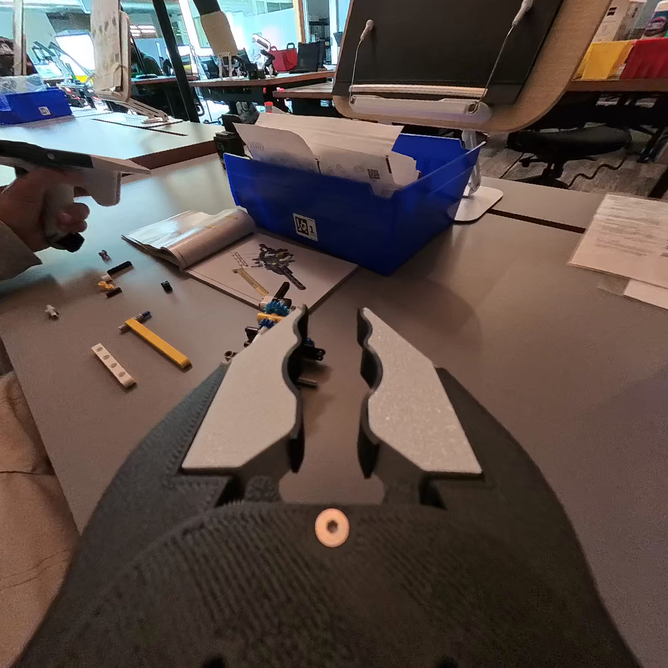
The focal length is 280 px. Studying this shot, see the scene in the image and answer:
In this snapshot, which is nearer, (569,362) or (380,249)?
(569,362)

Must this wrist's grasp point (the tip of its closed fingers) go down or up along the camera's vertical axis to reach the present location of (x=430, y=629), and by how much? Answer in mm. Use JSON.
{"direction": "down", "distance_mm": 56}

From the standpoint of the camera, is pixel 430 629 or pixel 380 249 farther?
pixel 380 249

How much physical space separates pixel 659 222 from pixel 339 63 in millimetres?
526

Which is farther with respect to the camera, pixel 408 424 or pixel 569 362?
pixel 569 362

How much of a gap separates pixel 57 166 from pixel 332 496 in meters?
0.477

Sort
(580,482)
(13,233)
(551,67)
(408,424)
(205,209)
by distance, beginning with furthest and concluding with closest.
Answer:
1. (205,209)
2. (13,233)
3. (551,67)
4. (580,482)
5. (408,424)

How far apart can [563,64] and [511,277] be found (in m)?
0.208

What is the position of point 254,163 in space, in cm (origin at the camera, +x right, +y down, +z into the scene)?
(-10.1, -21.7, 35.6)

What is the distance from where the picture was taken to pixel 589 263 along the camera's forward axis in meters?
0.334

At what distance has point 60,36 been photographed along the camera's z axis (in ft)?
12.906

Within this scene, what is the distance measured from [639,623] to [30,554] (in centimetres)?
33.8

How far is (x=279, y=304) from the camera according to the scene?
0.211 metres

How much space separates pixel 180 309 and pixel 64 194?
0.230 meters

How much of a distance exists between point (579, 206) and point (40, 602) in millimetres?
727

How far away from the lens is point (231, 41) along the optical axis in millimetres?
2163

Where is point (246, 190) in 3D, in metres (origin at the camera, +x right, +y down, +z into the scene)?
(-0.127, -0.208, 0.407)

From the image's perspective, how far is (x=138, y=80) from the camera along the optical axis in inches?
127.63

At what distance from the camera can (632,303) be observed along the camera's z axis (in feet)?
0.924

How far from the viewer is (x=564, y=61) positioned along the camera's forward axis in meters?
0.277

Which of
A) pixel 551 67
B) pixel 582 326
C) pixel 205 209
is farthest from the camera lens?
pixel 205 209

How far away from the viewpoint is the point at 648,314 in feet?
0.885

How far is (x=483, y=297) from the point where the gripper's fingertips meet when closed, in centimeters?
21.9

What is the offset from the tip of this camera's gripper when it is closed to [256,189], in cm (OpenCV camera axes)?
(-10.8, -18.8, 23.8)

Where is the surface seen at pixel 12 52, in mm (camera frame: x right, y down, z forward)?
(-1984, -1742, 1731)

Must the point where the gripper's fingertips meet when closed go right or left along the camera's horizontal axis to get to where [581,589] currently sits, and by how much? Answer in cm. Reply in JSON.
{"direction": "right", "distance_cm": 4.0}

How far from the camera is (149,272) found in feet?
1.210
